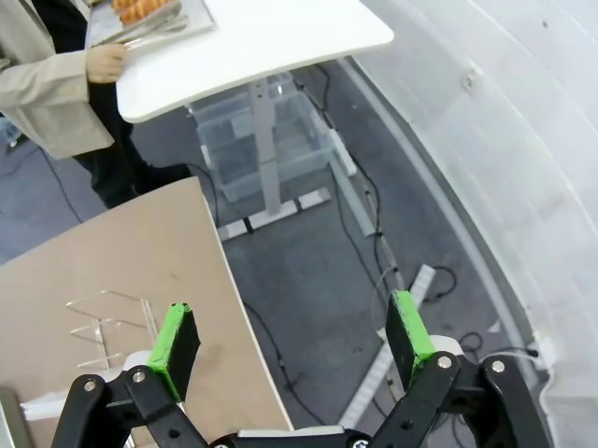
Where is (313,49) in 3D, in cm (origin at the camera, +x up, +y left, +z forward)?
(35.6, -2.8, 60.2)

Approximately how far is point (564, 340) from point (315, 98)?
159.9 centimetres

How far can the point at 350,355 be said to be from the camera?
3.973ft

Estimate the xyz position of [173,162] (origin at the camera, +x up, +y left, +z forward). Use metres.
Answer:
(0.326, 0.597, 1.522)

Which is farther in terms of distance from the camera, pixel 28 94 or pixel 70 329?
pixel 28 94

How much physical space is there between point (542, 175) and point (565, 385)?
0.814 meters

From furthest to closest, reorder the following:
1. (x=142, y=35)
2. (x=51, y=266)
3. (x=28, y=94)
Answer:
(x=142, y=35)
(x=28, y=94)
(x=51, y=266)

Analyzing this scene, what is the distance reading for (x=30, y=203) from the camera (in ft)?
4.787

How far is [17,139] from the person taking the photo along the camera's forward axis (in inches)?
64.51

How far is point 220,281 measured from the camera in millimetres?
431

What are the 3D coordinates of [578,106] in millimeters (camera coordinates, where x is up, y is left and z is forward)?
(336, -754, 644)

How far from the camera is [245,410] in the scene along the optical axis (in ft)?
1.216

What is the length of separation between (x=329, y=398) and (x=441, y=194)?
39.00 inches

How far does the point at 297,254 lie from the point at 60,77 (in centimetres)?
105.5

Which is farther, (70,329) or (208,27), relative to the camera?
(208,27)

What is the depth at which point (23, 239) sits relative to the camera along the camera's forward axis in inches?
54.35

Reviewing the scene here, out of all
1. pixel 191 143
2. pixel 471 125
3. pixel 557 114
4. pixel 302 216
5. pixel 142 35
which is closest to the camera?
pixel 142 35

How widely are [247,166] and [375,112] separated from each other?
2.344 feet

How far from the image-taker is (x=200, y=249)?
44.8cm

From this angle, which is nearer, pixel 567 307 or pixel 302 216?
pixel 567 307

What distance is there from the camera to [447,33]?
1007 mm

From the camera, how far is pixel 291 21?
2.113 feet

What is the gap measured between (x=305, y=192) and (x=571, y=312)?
1.181 metres
